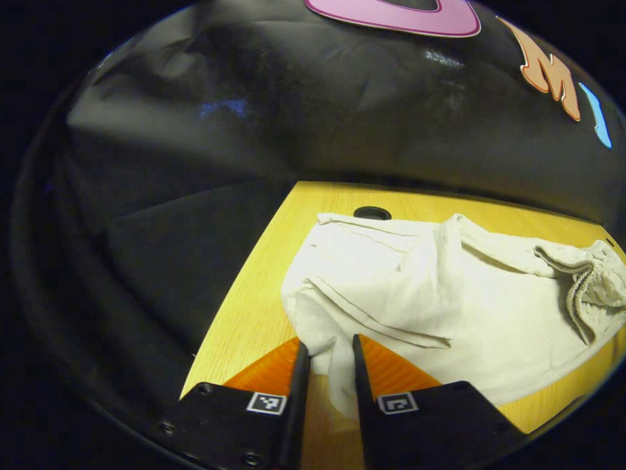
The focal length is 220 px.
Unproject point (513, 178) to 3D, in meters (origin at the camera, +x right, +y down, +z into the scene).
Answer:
(0.412, -0.141, 0.298)

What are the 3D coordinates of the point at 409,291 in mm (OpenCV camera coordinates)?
(80, 54, 165)

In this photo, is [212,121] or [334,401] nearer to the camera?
[334,401]

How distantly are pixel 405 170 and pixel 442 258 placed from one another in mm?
231

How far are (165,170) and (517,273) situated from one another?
0.559 meters

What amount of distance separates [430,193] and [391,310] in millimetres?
335

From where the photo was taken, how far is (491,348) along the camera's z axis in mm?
106

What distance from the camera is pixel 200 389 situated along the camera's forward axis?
0.206 feet

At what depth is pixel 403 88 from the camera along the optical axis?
0.775 feet

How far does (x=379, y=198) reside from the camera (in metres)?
0.371

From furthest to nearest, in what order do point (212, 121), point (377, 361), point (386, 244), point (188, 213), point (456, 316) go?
point (188, 213) > point (212, 121) > point (386, 244) > point (456, 316) > point (377, 361)

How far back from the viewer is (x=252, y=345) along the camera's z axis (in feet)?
0.495

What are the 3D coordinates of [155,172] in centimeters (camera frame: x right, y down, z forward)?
(-28.8, -13.0, 30.8)

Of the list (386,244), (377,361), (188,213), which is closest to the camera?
(377,361)

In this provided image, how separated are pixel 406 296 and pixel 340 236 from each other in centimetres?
12.5

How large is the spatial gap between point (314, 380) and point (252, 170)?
14.67 inches

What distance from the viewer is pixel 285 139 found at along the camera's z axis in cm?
33.3

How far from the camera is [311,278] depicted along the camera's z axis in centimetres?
19.4

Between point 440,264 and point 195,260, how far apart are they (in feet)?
1.411

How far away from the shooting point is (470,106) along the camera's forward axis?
8.84 inches

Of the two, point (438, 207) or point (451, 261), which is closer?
point (451, 261)

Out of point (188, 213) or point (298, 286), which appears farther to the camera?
point (188, 213)

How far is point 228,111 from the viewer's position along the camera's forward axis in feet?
0.954
